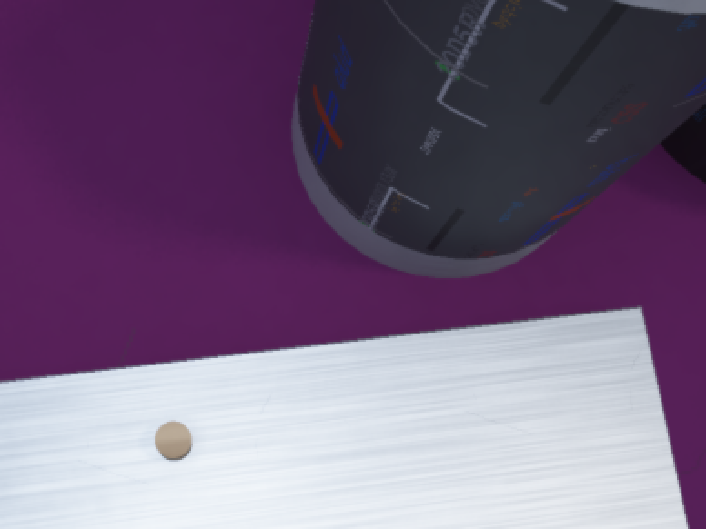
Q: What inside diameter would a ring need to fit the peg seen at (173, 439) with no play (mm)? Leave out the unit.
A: 7
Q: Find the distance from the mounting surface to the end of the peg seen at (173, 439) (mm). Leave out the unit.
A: 7
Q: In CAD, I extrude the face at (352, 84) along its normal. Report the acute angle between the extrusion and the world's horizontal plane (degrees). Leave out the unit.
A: 0
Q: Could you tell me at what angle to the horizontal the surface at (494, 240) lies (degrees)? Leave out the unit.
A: 90
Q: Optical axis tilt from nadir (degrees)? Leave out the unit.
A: 19
